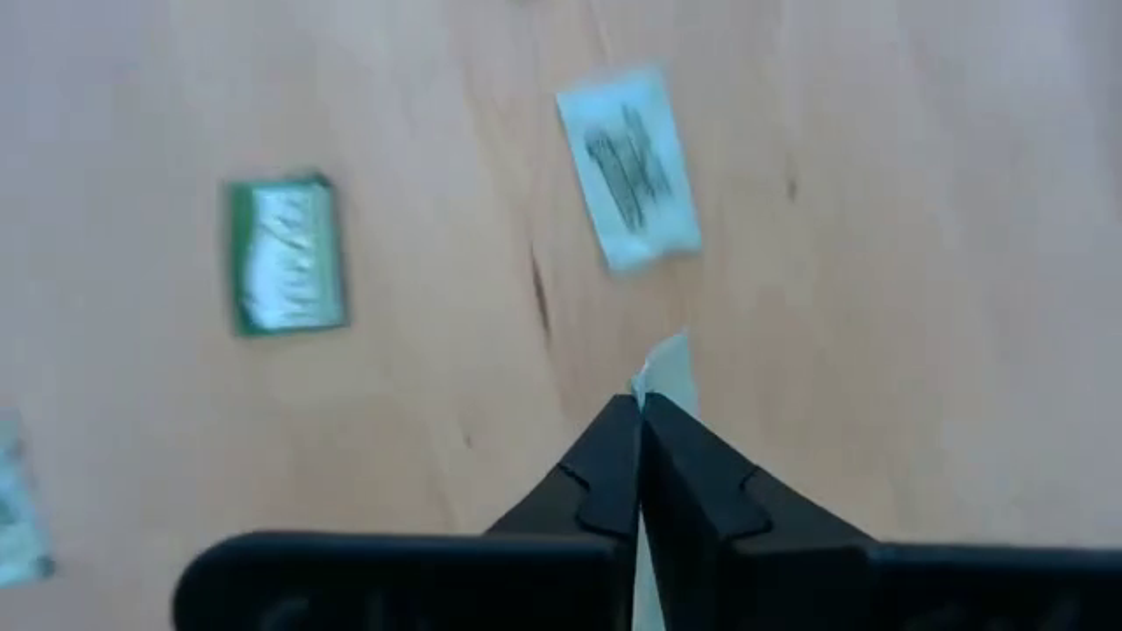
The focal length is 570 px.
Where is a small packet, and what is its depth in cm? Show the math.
Location: (617, 116)
Edge pixels: (608, 84), (657, 256)
Apparent size = √((657 - 608)² + (256 - 84)²) = 179 px
Actual size ≈ 6.0 cm
Depth = focal length × actual size / apparent size = 570 × 6.0 / 179 = 19.1 cm
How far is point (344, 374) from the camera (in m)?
0.19
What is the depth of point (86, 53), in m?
0.20
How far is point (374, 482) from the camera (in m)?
0.19
